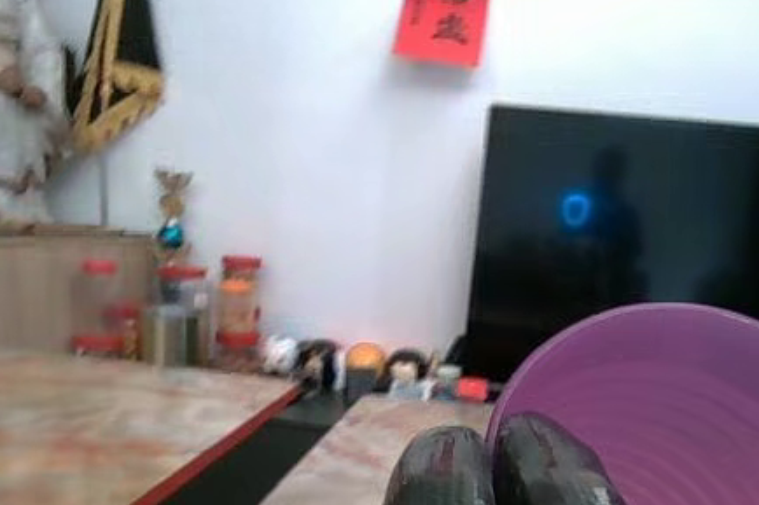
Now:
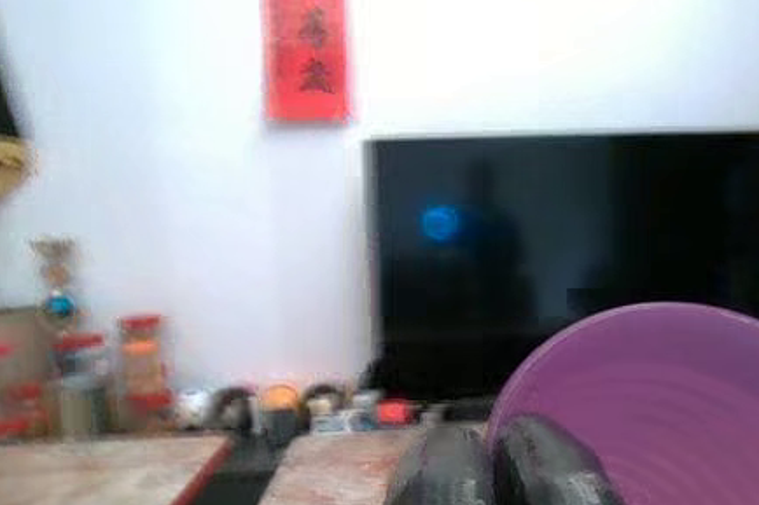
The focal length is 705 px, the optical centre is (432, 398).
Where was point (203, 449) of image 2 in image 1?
[271, 393]
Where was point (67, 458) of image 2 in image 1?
[140, 379]
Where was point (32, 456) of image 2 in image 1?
[109, 371]
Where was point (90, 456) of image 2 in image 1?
[161, 381]
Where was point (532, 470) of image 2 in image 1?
on the gripper
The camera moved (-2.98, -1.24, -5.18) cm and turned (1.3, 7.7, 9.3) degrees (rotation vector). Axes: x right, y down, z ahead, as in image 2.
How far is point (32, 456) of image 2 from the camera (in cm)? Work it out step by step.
Match in image 1: (109, 371)
Lens distortion: small
Corrected for the turn = (109, 371) rotated by (-1.3, -7.7, -9.3) degrees = (-12, 450)
Parallax in x = -12 - 32 = -44 px
Pixels from centre = -12 - 432 = -444 px
Depth = (focal length · move right - pixels from centre · move ahead) / parallax = (705 · (-2.98) - (-444) · (-5.18)) / (-44) = (-2100.9 - 2299.92) / (-44) = -4400.82 / (-44) = 100.0 cm
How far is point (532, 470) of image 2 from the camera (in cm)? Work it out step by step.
Match in image 1: it moves with the camera, so can't triangulate
Depth ≈ 7.9 cm
